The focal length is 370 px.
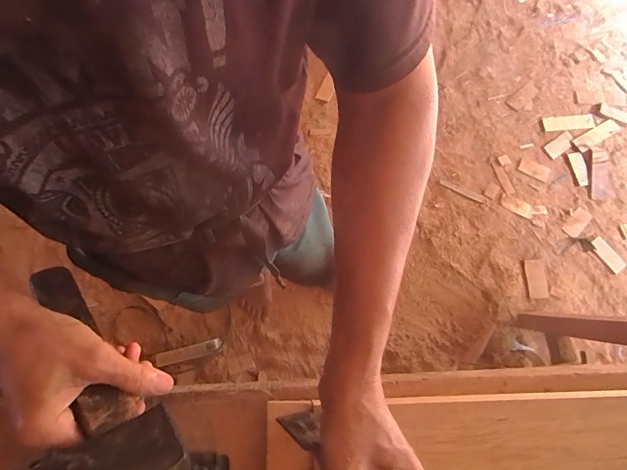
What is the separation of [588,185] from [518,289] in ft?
1.436

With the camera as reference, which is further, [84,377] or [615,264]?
[615,264]

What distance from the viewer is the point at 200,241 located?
0.357 m

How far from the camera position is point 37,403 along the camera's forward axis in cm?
24.9

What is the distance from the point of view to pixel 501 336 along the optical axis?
1.165 m

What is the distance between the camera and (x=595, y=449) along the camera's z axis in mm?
419

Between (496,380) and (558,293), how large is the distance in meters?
0.853

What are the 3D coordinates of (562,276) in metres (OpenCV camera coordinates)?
(0.775, 0.129, 1.216)

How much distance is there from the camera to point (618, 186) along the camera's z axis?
50.78 inches

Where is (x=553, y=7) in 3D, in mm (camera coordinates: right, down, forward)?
(919, -875, 1492)

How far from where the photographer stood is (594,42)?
4.777 feet

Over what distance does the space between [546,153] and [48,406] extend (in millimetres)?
1545

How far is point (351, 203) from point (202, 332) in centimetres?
101.4

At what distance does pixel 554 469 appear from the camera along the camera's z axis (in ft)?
1.345

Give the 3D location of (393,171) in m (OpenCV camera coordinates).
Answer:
(0.062, -0.050, 0.295)

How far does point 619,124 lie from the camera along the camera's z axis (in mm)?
1345

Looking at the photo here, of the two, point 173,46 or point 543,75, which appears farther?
point 543,75

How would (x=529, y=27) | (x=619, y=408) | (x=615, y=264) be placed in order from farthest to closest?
(x=529, y=27) → (x=615, y=264) → (x=619, y=408)

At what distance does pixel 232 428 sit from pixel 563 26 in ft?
5.892

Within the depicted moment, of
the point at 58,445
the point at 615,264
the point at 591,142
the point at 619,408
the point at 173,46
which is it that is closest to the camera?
the point at 173,46

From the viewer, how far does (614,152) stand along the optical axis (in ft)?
4.403

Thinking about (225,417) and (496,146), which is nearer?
(225,417)

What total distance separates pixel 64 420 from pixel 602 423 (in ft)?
1.740
